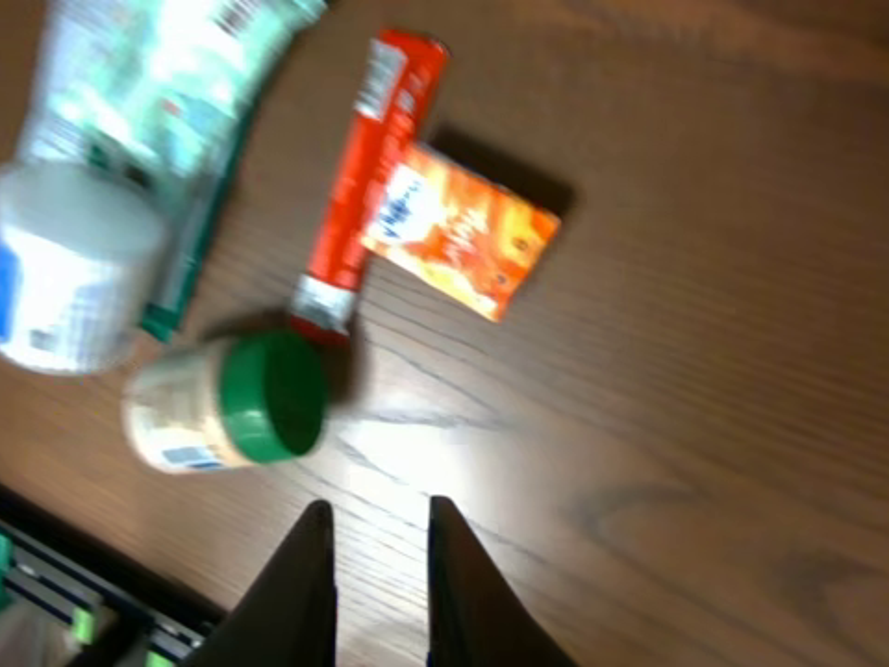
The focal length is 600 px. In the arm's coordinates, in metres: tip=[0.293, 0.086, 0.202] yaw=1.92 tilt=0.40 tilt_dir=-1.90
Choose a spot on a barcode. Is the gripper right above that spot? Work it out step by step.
Barcode: pixel (386, 65)
Spot straight below the gripper: (512, 329)
Offset right in the picture ~ -0.062 m
Offset up in the picture ~ 0.123 m
Picture right, in the arm's axes = (cos(yaw), sin(yaw)) = (cos(1.92), sin(1.92)) = (-0.342, 0.940)
Picture up, in the arm's axes = (-sin(yaw), cos(yaw)) = (-0.940, -0.342)
Move = offset right * picture right + offset up * picture up = -0.062 * (-0.342, 0.940) + 0.123 * (-0.940, -0.342) = (-0.094, -0.100) m
Goal = tip + move = (0.293, 0.086) + (-0.094, -0.100) = (0.199, -0.014) m
Distance to move = sqrt((-0.094)**2 + (-0.100)**2) = 0.137 m
Lined up (within 0.02 m)? 0.137 >= 0.02, so no
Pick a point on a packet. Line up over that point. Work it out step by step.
Packet: pixel (456, 230)
Spot straight below the gripper: (512, 329)
Offset right in the picture ~ -0.022 m
Offset up in the picture ~ 0.047 m
Picture right, in the arm's axes = (cos(yaw), sin(yaw)) = (cos(1.92), sin(1.92)) = (-0.342, 0.940)
Picture up, in the arm's axes = (-sin(yaw), cos(yaw)) = (-0.940, -0.342)
Move = offset right * picture right + offset up * picture up = -0.022 * (-0.342, 0.940) + 0.047 * (-0.940, -0.342) = (-0.037, -0.037) m
Goal = tip + move = (0.293, 0.086) + (-0.037, -0.037) = (0.256, 0.049) m
Distance to move = sqrt((-0.037)**2 + (-0.037)**2) = 0.052 m
Already lined up (within 0.02 m)? 0.052 >= 0.02, so no
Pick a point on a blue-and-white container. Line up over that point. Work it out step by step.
Blue-and-white container: pixel (76, 234)
Spot straight below the gripper: (512, 329)
Offset right in the picture ~ -0.194 m
Offset up in the picture ~ 0.045 m
Picture right, in the arm's axes = (cos(yaw), sin(yaw)) = (cos(1.92), sin(1.92)) = (-0.342, 0.940)
Picture up, in the arm's axes = (-sin(yaw), cos(yaw)) = (-0.940, -0.342)
Move = offset right * picture right + offset up * picture up = -0.194 * (-0.342, 0.940) + 0.045 * (-0.940, -0.342) = (0.024, -0.198) m
Goal = tip + move = (0.293, 0.086) + (0.024, -0.198) = (0.317, -0.112) m
Distance to move = sqrt(0.024**2 + (-0.198)**2) = 0.199 m
Already lined up (within 0.02 m)? 0.199 >= 0.02, so no
